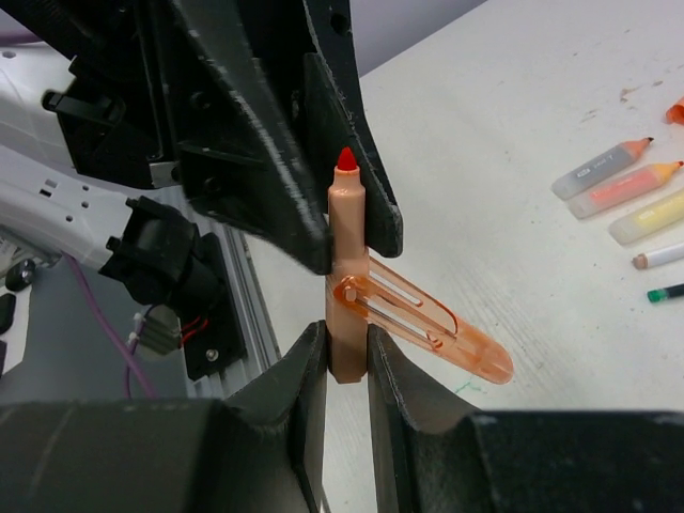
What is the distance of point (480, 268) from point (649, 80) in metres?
0.287

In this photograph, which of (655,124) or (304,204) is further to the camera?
(655,124)

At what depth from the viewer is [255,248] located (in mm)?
540

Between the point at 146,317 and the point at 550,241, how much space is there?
18.65 inches

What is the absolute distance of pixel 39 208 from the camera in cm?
34.5

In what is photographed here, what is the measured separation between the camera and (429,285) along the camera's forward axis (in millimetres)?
421

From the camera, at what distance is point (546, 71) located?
0.515 m

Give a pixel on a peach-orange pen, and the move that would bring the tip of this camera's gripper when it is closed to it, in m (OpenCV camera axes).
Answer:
[347,258], offset (0.001, -0.019, -0.030)

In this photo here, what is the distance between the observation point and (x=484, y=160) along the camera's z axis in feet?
1.565

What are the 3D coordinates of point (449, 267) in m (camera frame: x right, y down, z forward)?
(0.099, 0.005, 0.423)

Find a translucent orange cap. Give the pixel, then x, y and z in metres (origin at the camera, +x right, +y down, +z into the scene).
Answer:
(428, 322), at (0.025, 0.019, 0.136)

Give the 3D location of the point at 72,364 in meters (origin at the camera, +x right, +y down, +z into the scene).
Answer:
(-0.362, 0.133, 0.541)

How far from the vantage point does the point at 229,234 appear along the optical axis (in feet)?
1.880

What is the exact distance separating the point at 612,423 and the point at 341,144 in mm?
112

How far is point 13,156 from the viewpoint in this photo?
13.56 inches

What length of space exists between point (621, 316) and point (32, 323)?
0.750 metres

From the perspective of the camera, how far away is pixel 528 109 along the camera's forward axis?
49.3 centimetres

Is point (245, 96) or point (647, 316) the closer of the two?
point (245, 96)

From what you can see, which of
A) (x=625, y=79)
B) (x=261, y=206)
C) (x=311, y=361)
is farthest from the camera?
(x=625, y=79)
